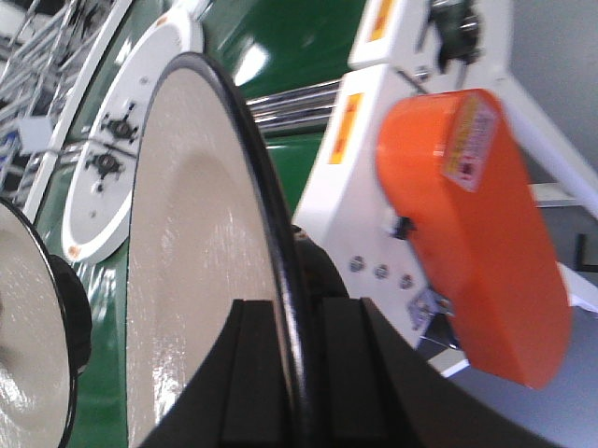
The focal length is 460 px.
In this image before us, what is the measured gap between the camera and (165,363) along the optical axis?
0.715 ft

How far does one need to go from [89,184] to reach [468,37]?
1.165 meters

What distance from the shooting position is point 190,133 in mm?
177

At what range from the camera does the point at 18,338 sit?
0.377 m

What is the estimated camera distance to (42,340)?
0.352m

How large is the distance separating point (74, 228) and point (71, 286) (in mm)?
986

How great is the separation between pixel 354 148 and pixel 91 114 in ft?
4.744

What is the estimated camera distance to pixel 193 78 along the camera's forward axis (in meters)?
0.152

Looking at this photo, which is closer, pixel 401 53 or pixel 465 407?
pixel 465 407

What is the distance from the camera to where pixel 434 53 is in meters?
0.572

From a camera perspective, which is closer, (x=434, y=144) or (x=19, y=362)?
(x=19, y=362)

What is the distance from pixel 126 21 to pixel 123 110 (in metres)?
0.518

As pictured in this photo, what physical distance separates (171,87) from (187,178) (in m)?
0.039

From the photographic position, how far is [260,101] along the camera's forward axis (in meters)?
0.768

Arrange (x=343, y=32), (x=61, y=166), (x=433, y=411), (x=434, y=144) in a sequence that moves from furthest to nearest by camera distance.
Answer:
(x=61, y=166) > (x=343, y=32) > (x=434, y=144) > (x=433, y=411)

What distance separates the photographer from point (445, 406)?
0.073 m

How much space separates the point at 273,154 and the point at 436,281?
1.001 feet

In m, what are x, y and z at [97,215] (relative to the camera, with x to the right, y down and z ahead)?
(-0.576, 0.013, 1.333)

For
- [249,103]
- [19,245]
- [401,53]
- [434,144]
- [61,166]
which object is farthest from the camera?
[61,166]

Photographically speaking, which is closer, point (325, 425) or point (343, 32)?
point (325, 425)

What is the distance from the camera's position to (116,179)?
1.435 metres

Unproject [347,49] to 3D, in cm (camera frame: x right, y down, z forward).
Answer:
(6.7, -22.1, 63.0)

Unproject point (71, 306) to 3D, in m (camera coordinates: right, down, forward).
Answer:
(-0.157, 0.067, 0.322)
